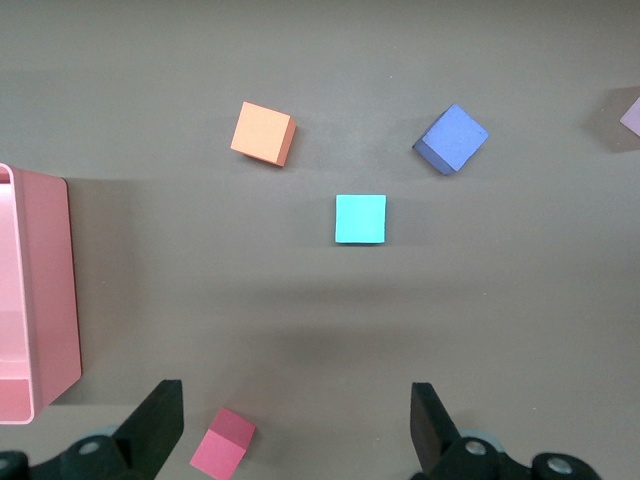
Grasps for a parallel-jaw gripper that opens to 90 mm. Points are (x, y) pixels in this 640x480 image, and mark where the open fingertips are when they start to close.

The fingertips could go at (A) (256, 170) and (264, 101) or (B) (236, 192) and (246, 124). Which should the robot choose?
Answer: A

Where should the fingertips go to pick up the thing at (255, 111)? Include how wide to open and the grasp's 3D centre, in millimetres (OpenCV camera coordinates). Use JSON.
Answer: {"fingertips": [[262, 172], [270, 103]], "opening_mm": 88, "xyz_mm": [-73, -137, 499]}

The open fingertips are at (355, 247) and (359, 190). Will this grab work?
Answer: Yes

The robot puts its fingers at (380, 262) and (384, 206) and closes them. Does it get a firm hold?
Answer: No

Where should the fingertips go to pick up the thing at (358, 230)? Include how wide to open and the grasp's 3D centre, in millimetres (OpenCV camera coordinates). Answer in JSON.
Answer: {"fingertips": [[328, 219], [389, 218]], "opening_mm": 80, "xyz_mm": [47, -33, 505]}

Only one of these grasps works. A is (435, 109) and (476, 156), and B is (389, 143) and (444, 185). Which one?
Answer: A

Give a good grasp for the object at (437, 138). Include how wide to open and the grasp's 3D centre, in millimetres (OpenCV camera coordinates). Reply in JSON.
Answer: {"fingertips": [[424, 120], [471, 162]], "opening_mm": 81, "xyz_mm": [159, -131, 493]}

